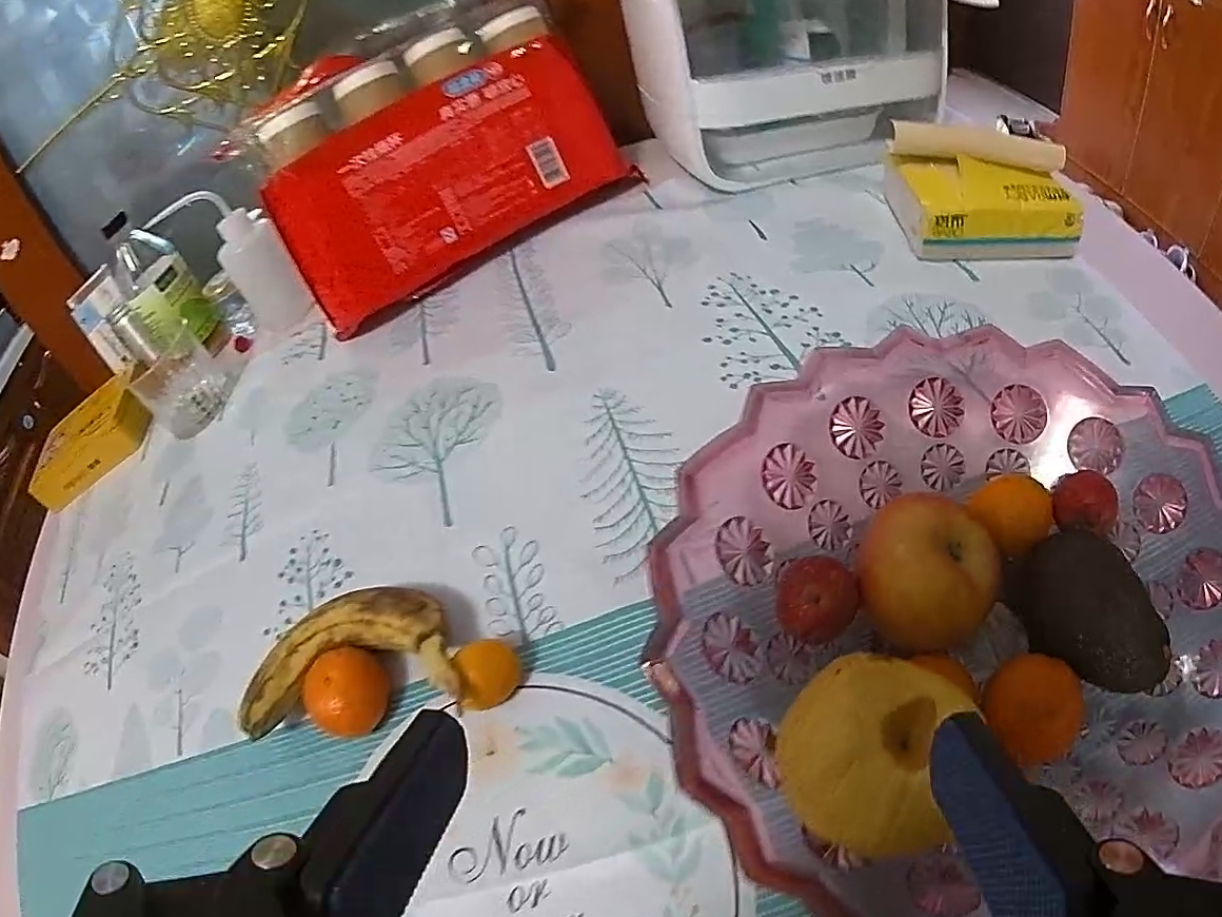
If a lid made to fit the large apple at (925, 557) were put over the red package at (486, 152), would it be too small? Yes
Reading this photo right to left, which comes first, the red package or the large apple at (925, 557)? The large apple
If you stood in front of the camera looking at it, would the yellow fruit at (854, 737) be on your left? Yes
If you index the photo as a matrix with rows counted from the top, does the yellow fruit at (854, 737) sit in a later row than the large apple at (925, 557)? Yes
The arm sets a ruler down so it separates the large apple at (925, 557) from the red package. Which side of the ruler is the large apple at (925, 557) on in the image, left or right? Right
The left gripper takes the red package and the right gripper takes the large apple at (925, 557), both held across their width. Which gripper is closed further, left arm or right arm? Right arm
